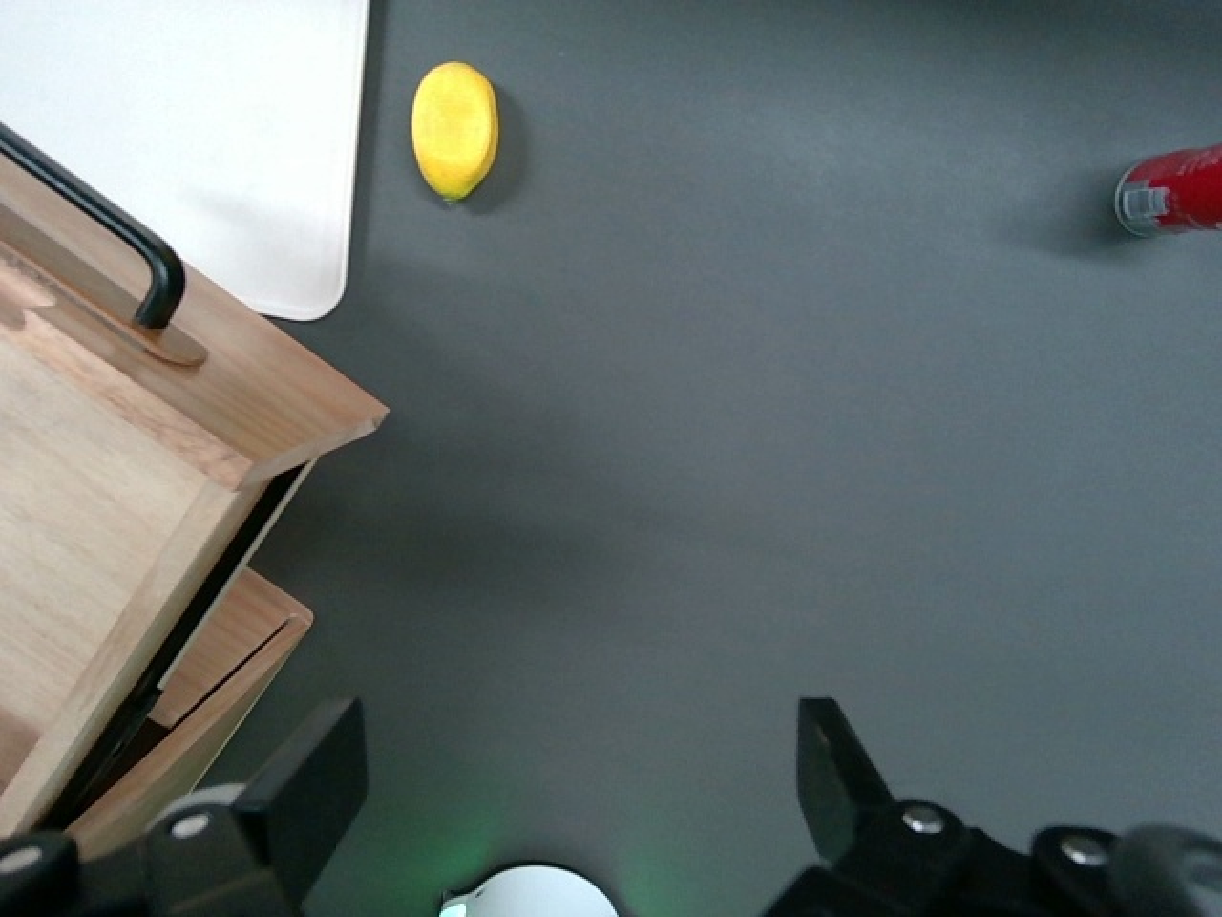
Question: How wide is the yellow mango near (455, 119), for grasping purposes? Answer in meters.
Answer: About 0.057 meters.

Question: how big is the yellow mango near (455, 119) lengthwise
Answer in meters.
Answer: Approximately 0.086 meters.

